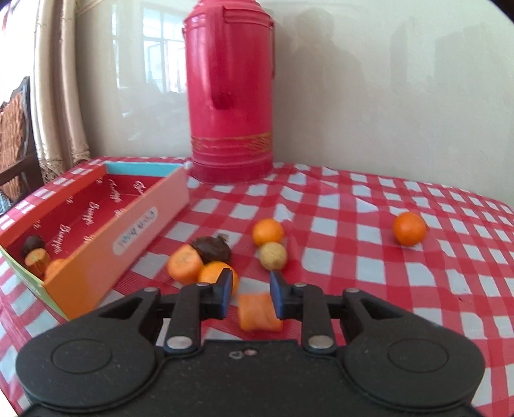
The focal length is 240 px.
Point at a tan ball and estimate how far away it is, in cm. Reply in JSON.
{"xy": [273, 255], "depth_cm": 21.1}
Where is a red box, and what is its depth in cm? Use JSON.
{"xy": [96, 256], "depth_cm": 17.3}
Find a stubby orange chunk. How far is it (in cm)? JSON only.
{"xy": [258, 313], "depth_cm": 15.3}
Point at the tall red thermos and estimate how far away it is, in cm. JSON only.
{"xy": [230, 96], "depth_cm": 30.9}
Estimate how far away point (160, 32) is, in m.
0.411
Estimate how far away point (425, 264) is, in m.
0.207
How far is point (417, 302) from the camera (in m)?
0.168
